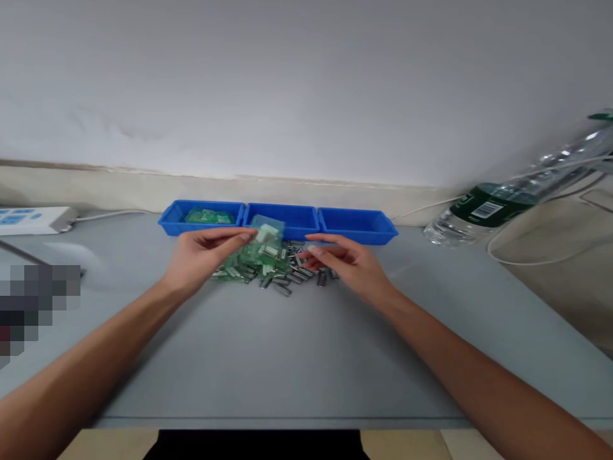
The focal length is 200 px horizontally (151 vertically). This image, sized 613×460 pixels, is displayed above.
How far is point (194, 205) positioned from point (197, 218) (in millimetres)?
45

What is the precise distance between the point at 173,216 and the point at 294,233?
0.818 feet

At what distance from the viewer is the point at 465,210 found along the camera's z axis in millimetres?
419

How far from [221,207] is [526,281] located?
2.531 ft

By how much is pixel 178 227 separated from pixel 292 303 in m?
0.269

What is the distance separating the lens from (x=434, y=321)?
251 millimetres

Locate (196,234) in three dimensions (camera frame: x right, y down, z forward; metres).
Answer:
(-0.138, 0.008, 0.234)

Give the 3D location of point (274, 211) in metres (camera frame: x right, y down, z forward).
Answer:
(-0.072, -0.054, 0.433)

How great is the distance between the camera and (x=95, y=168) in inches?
12.58

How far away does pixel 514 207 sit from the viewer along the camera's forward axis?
0.382 metres

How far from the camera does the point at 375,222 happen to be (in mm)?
468

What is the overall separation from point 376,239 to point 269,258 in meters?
0.222

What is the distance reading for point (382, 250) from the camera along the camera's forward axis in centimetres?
51.3

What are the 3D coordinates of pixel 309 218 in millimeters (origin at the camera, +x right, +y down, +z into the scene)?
(6, -34, 442)

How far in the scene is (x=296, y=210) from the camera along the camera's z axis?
442 mm

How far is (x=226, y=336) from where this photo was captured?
0.252 m

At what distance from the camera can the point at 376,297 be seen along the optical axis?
256 mm
